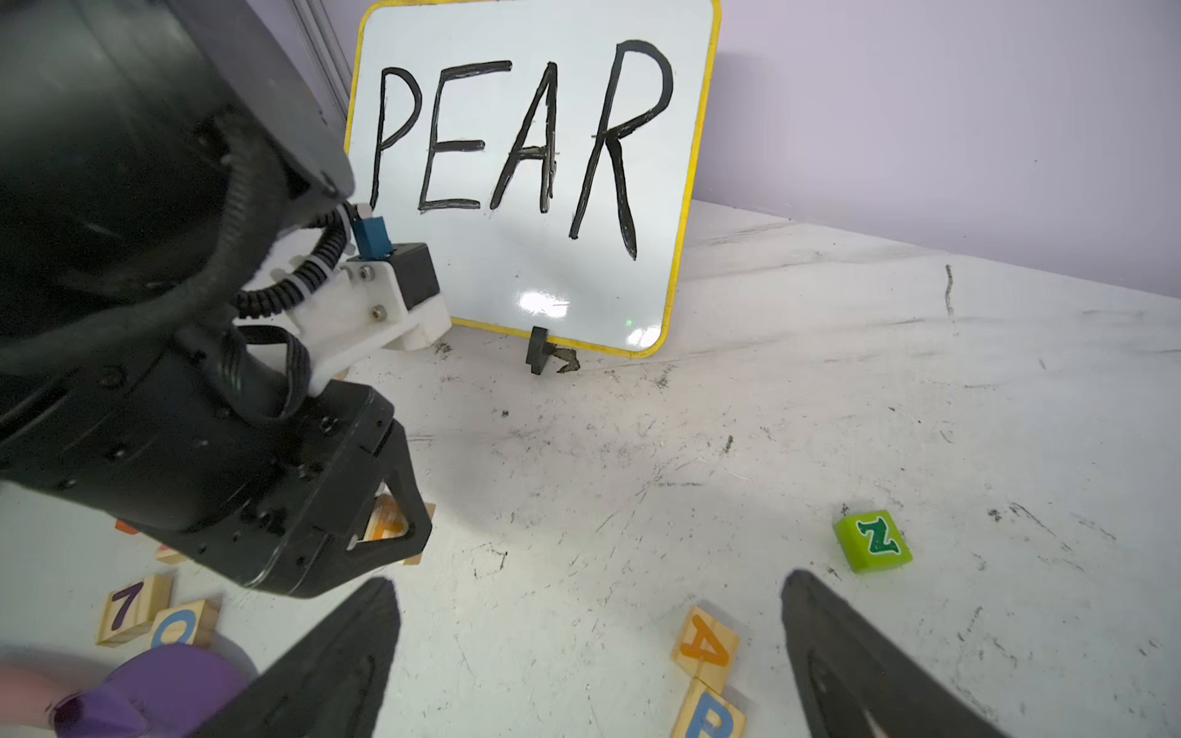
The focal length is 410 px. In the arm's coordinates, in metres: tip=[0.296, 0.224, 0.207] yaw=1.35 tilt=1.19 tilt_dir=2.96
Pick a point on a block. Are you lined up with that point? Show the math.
Block: at (133, 606)
Spot straight below the gripper: (614, 689)
Gap right in the image ≈ -0.311 m
Gap up in the image ≈ 0.038 m
Image right, in the arm's axes = (cos(yaw), sin(yaw)) = (cos(1.35), sin(1.35)) = (0.219, 0.976)
Image up, in the arm's axes = (-sin(yaw), cos(yaw)) = (-0.976, 0.219)
Move = gap right * image right + gap up * image up = -0.311 * (0.219, 0.976) + 0.038 * (-0.976, 0.219) = (-0.105, -0.295) m
Goal = tip + move = (0.296, 0.224) + (-0.105, -0.295) = (0.191, -0.071) m
Distance to move = sqrt((-0.105)^2 + (-0.295)^2) = 0.313 m
Lined up (within 0.02 m)? 0.313 >= 0.02, so no
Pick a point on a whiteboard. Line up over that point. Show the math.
Whiteboard: at (523, 278)
Spot straight below the gripper: (614, 689)
Gap right in the image ≈ -0.067 m
Gap up in the image ≈ 0.268 m
Image right, in the arm's axes = (cos(yaw), sin(yaw)) = (cos(1.35), sin(1.35)) = (0.219, 0.976)
Image up, in the arm's axes = (-sin(yaw), cos(yaw)) = (-0.976, 0.219)
Move = gap right * image right + gap up * image up = -0.067 * (0.219, 0.976) + 0.268 * (-0.976, 0.219) = (-0.276, -0.007) m
Goal = tip + move = (0.296, 0.224) + (-0.276, -0.007) = (0.020, 0.217) m
Distance to move = sqrt((-0.276)^2 + (-0.007)^2) = 0.276 m
Already lined up (within 0.02 m)? 0.276 >= 0.02, so no
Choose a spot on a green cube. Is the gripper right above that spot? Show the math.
Green cube: at (875, 549)
Spot straight below the gripper: (614, 689)
Gap right in the image ≈ 0.162 m
Gap up in the image ≈ 0.063 m
Image right, in the arm's axes = (cos(yaw), sin(yaw)) = (cos(1.35), sin(1.35)) = (0.219, 0.976)
Image up, in the arm's axes = (-sin(yaw), cos(yaw)) = (-0.976, 0.219)
Move = gap right * image right + gap up * image up = 0.162 * (0.219, 0.976) + 0.063 * (-0.976, 0.219) = (-0.026, 0.172) m
Goal = tip + move = (0.296, 0.224) + (-0.026, 0.172) = (0.270, 0.396) m
Distance to move = sqrt((-0.026)^2 + 0.172^2) = 0.174 m
Lined up (within 0.02 m)? 0.174 >= 0.02, so no
